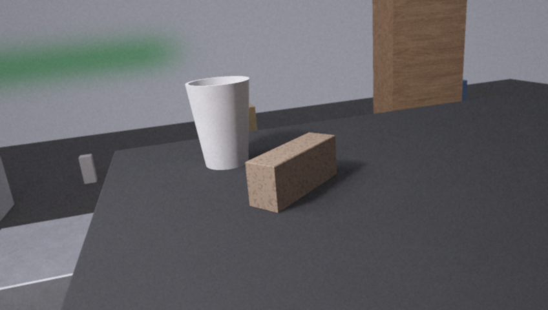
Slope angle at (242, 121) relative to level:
84 degrees
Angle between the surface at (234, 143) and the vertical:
6 degrees
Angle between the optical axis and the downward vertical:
72 degrees
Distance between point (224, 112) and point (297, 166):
12.1 cm
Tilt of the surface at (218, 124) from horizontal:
84 degrees
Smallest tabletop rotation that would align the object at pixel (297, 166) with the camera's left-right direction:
53 degrees
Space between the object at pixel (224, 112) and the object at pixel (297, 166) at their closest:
7.5 cm
